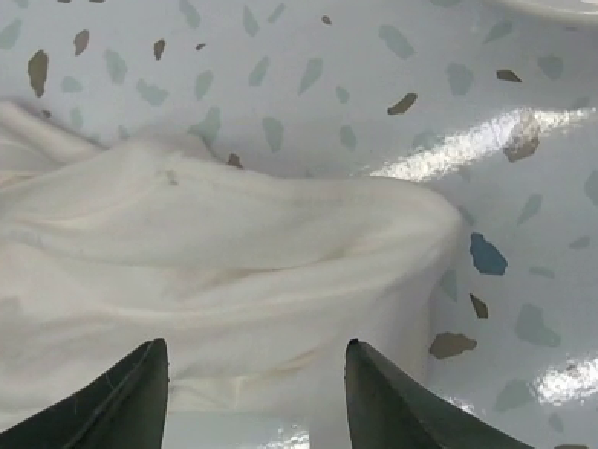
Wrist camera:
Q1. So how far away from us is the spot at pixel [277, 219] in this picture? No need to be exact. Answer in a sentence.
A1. The camera is separated from the spot at pixel [277, 219] by 10 inches.

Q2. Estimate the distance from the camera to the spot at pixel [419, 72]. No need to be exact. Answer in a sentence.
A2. As far as I can tell, the spot at pixel [419, 72] is 11 inches from the camera.

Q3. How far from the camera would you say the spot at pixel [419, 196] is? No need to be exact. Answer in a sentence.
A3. Along the camera's viewing axis, the spot at pixel [419, 196] is 9 inches out.

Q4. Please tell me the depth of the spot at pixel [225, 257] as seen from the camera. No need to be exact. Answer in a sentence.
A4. The estimated depth of the spot at pixel [225, 257] from the camera is 10 inches.

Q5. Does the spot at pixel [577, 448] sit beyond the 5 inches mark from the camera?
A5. yes

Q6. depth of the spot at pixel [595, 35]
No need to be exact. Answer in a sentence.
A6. The distance from the camera to the spot at pixel [595, 35] is 10 inches.

